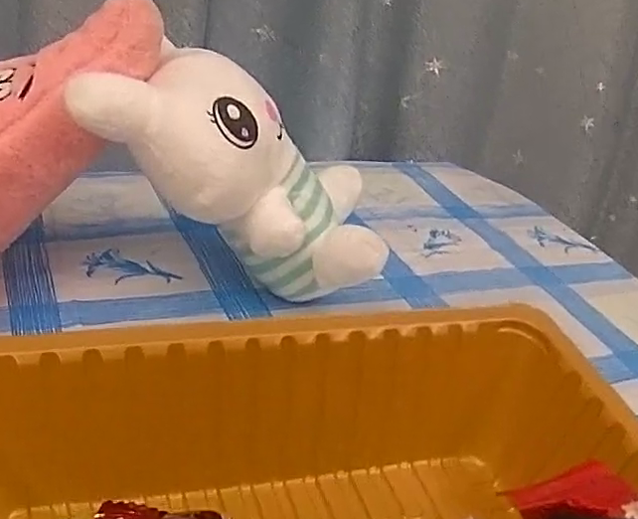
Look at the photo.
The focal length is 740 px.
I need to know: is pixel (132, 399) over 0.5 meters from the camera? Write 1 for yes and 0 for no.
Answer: 0
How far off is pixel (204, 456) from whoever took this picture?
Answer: About 28.0 centimeters from the camera.
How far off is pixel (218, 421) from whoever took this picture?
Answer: 27.7 centimeters.
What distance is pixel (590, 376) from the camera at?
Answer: I'd estimate 29.5 centimeters.
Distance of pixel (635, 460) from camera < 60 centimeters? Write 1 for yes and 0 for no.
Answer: 1
